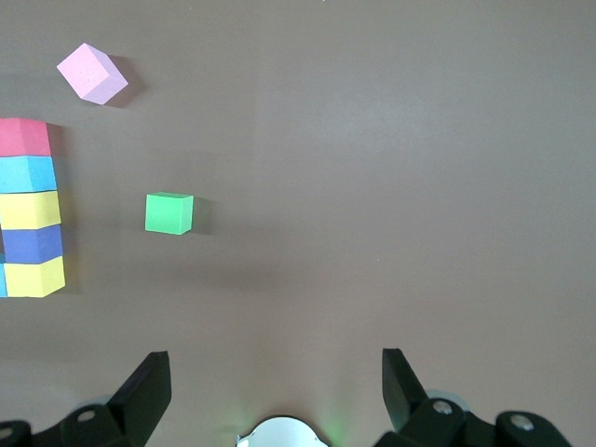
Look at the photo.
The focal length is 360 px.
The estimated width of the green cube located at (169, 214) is 7.4 cm.
